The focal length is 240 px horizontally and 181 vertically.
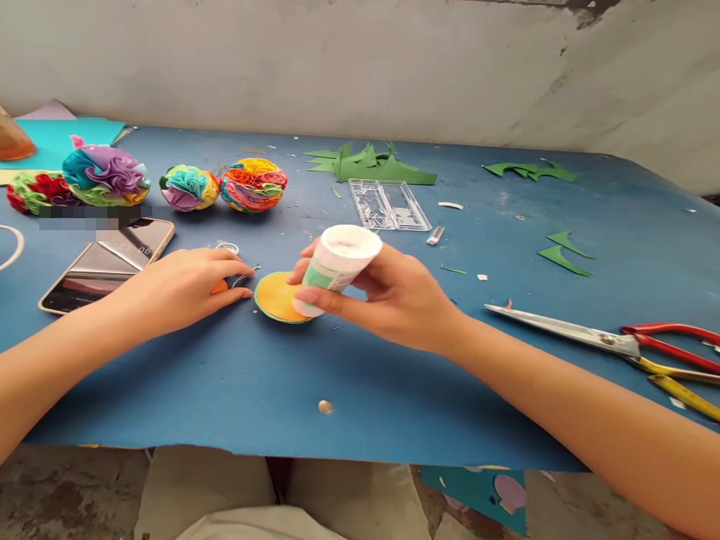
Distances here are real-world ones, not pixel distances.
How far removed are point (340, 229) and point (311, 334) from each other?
145 mm

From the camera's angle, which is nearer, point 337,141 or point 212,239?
point 212,239

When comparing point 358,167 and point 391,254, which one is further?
point 358,167

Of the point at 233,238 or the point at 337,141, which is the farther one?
the point at 337,141

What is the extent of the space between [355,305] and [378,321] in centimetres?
1.7

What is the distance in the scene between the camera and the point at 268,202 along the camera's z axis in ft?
0.876

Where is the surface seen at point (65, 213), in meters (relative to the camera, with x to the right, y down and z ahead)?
(-0.343, -0.095, 0.176)

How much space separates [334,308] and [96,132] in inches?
21.68

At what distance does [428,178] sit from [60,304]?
1.730 feet

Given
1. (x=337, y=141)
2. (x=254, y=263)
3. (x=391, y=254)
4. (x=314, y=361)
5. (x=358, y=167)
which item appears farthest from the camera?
(x=337, y=141)

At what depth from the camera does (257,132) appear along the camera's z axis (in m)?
0.420

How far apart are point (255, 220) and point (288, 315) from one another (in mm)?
175

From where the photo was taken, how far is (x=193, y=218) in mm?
254

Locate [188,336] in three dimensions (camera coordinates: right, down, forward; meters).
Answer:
(-0.142, 0.080, 0.172)

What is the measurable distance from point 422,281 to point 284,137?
18.26 inches

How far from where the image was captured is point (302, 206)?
1.067 feet

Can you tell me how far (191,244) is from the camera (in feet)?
0.751

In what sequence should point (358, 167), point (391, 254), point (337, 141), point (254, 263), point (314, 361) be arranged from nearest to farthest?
point (391, 254), point (314, 361), point (254, 263), point (358, 167), point (337, 141)

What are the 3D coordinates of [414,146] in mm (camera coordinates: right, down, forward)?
(95, -317, 550)

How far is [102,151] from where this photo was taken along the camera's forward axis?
16.1cm

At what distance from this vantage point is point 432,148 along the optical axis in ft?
1.835

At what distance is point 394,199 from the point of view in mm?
398

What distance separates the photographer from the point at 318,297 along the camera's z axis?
0.150m
